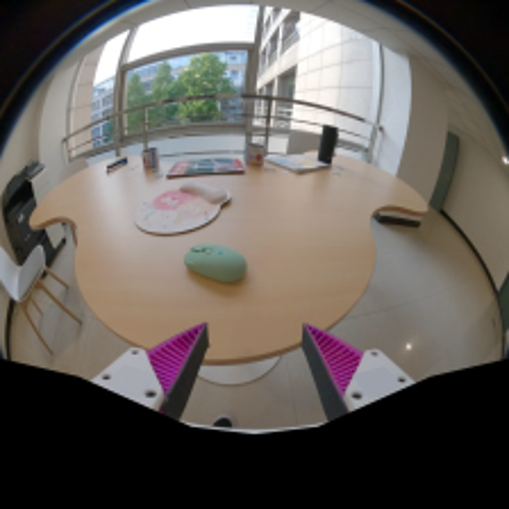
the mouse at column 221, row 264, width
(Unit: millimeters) 52 mm
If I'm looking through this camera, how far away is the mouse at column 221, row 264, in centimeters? 28.9 cm
